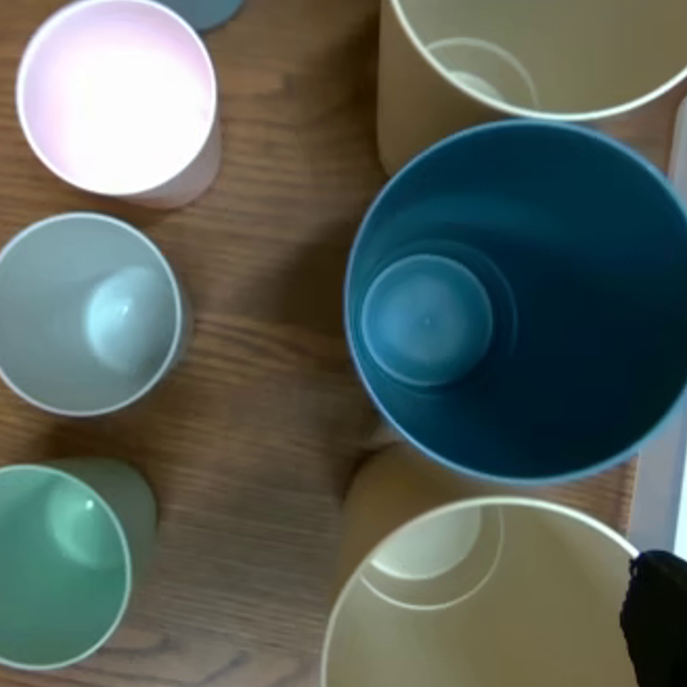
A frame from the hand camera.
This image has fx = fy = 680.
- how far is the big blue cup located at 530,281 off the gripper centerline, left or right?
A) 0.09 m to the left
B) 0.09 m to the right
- B
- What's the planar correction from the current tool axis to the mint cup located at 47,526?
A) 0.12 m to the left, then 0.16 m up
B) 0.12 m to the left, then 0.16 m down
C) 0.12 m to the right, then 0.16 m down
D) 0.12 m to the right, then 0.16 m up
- B
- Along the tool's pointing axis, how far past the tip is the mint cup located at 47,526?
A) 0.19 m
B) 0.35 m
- A
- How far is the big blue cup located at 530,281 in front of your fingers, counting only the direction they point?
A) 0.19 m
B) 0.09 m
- A
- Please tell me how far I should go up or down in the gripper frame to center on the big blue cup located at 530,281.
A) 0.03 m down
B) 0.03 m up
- A
